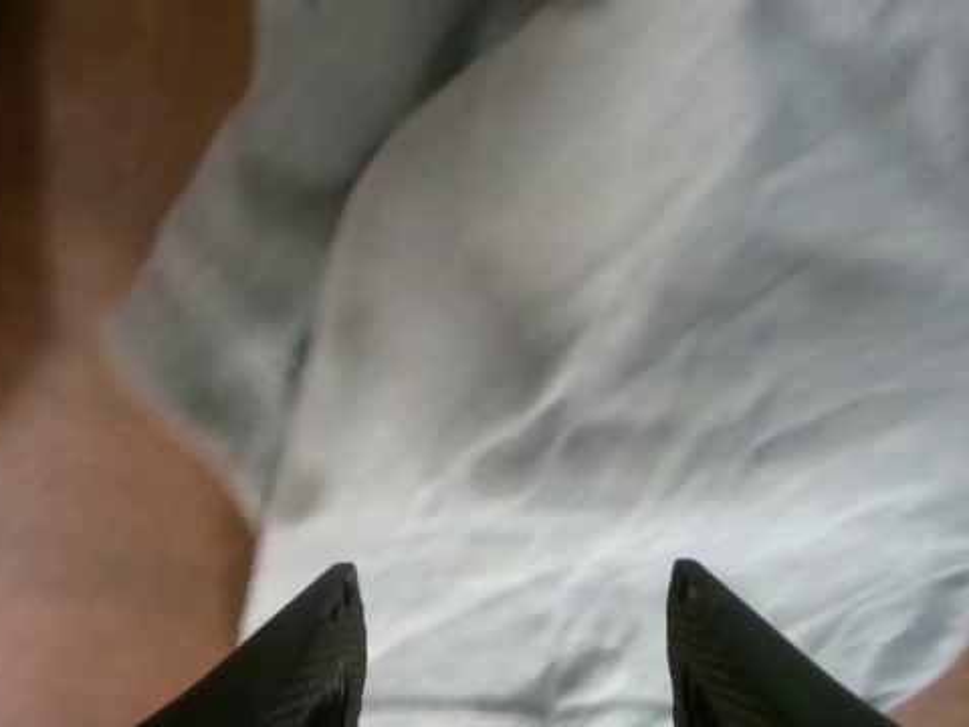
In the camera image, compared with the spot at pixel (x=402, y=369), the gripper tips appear lower.
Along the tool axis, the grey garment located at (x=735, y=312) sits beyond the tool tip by 5.7 cm.
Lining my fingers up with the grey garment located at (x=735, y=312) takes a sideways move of 4.6 cm to the right.
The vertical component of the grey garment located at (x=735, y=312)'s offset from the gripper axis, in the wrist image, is 2.2 cm up.
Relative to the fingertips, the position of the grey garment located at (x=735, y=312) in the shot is higher.
